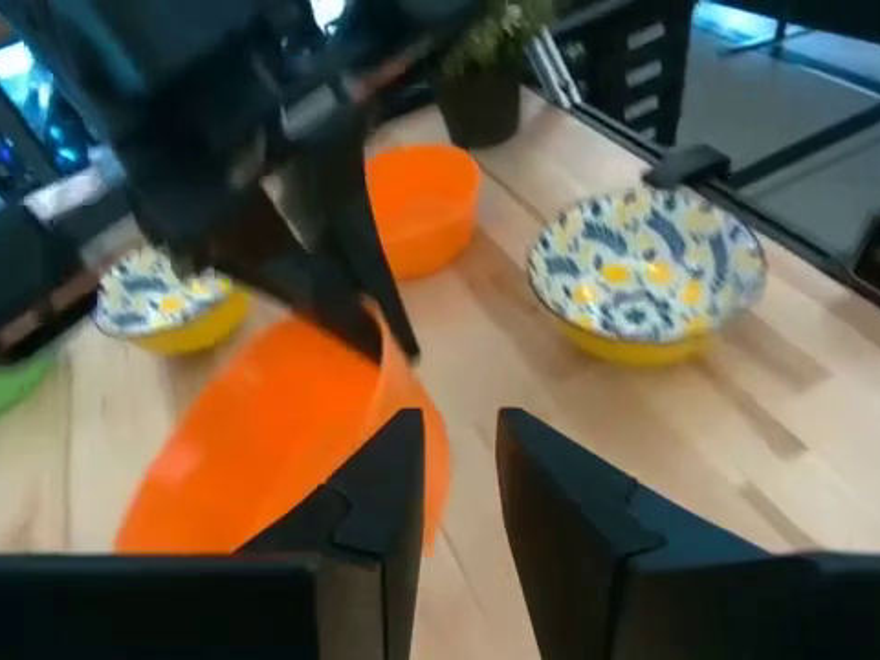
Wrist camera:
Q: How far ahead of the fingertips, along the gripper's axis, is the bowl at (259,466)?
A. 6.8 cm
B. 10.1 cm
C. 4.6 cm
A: B
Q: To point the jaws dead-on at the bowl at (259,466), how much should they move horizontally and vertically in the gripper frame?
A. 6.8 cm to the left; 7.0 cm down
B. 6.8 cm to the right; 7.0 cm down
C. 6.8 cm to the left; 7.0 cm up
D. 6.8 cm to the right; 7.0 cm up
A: A
